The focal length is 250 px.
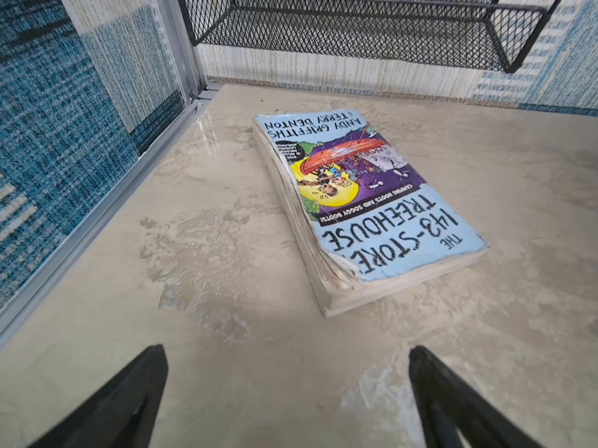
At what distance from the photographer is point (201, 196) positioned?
0.24 metres

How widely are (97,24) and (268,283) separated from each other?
0.33m

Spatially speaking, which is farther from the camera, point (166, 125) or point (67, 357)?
point (166, 125)

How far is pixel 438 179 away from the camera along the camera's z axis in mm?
259

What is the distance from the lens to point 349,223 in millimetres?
183

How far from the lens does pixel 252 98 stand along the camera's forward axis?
0.36 m

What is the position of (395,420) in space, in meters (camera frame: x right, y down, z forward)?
(0.053, 0.100, 0.143)

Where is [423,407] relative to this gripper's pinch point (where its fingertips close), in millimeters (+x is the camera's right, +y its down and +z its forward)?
(49, 10, -6)

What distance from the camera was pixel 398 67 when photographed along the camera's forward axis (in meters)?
0.37

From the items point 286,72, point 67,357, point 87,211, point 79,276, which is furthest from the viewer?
point 286,72

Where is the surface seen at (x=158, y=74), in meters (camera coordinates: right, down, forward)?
(-0.213, -0.212, 0.361)

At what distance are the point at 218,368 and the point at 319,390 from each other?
6.2 centimetres

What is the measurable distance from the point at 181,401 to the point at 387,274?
0.458ft

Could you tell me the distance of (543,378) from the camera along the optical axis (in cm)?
15.8

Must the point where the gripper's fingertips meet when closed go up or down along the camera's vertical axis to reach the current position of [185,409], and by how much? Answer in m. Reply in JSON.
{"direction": "down", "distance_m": 0.050}

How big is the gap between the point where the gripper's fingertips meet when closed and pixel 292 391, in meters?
0.07

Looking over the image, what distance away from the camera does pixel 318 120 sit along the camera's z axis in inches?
10.75

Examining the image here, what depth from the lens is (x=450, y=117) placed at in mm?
331

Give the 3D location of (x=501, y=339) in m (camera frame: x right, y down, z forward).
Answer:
(0.128, 0.069, 0.170)

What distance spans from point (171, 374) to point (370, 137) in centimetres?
25.5

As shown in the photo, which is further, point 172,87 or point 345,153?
point 172,87

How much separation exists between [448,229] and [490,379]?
90mm

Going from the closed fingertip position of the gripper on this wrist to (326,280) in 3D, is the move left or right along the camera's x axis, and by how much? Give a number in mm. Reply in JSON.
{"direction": "right", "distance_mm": 22}

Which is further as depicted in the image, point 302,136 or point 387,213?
point 302,136

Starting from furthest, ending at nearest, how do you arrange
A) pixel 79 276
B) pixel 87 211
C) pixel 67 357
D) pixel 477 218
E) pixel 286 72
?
pixel 286 72
pixel 87 211
pixel 477 218
pixel 79 276
pixel 67 357

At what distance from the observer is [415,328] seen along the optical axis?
17.2 cm

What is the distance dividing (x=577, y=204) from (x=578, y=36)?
22.5cm
